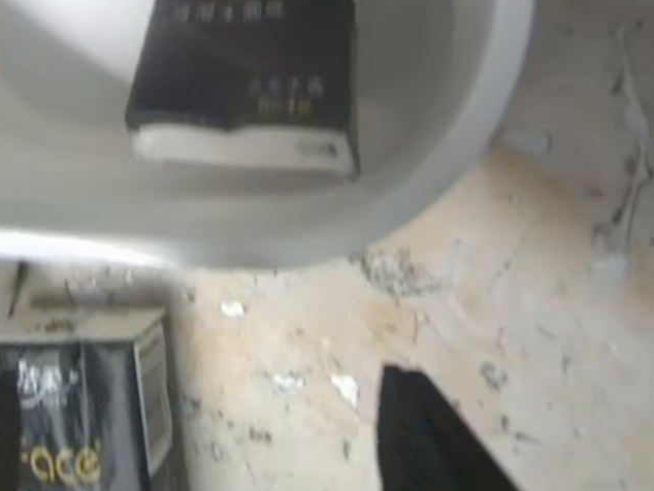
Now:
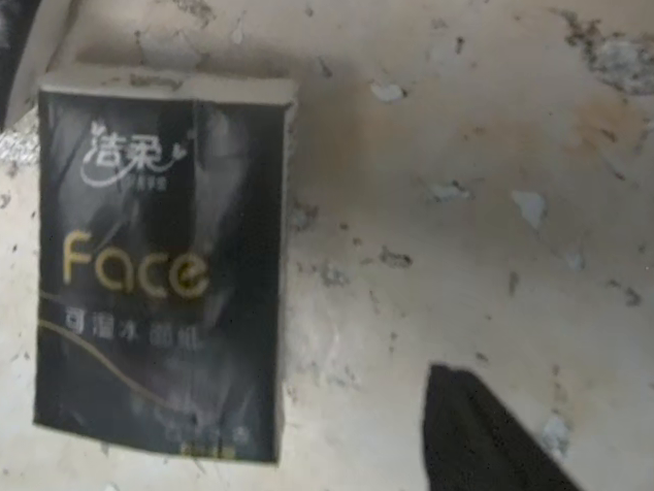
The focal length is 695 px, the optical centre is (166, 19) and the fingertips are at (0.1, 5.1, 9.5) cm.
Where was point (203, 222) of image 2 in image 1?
[92, 425]
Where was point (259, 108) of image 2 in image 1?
[118, 343]
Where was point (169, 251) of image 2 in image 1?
[74, 448]
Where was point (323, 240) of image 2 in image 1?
[207, 425]
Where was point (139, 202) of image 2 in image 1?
[53, 414]
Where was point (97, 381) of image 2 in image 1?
out of view
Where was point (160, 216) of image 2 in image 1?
[66, 422]
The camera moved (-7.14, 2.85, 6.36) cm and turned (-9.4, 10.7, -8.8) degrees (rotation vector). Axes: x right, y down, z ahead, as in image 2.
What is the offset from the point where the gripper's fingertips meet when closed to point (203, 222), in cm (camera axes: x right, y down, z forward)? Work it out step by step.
In image 1: (92, 425)
Lens distortion: small
Without the rotation = (92, 425) rotated by (9.4, -10.7, 8.8) degrees = (-84, 274)
Disparity in x = -84 − 203 = -287 px
Pixels from centre = -84 − 166 = -250 px
Depth = (focal length × move right − pixels from centre × move ahead) / disparity = (695 × (-7.14) − (-250) × 6.36) / (-287) = (-4962.3 − (-1590)) / (-287) = -3372.3 / (-287) = 11.8 cm
Right of the camera ≈ 0.6 cm
Down from the camera ≈ 3.2 cm
Offset = (right, down, depth) − fingertips = (0.6, 3.2, 11.8) − (0.1, 5.1, 9.5) = (0.5, -1.9, 2.3) cm
Between the fingers? no
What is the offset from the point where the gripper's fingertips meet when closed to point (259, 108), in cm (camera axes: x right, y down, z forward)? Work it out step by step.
In image 1: (118, 343)
Lens distortion: small
Without the rotation = (118, 343) rotated by (9.4, -10.7, 8.8) degrees = (-49, 202)
Disparity in x = -49 − 259 = -308 px
Pixels from centre = -49 − 166 = -215 px
Depth = (focal length × move right − pixels from centre × move ahead) / disparity = (695 × (-7.14) − (-215) × 6.36) / (-308) = (-4962.3 − (-1367.4)) / (-308) = -3594.9 / (-308) = 11.7 cm
Right of the camera = (x − centre x) × depth / focal length = (259 − 166) × 11.7 / 695 = 1.6 cm
Down from the camera = (y − centre y) × depth / focal length = (108 − 19) × 11.7 / 695 = 1.5 cm
Offset = (right, down, depth) − fingertips = (1.6, 1.5, 11.7) − (0.1, 5.1, 9.5) = (1.5, -3.6, 2.2) cm
Between the fingers? no
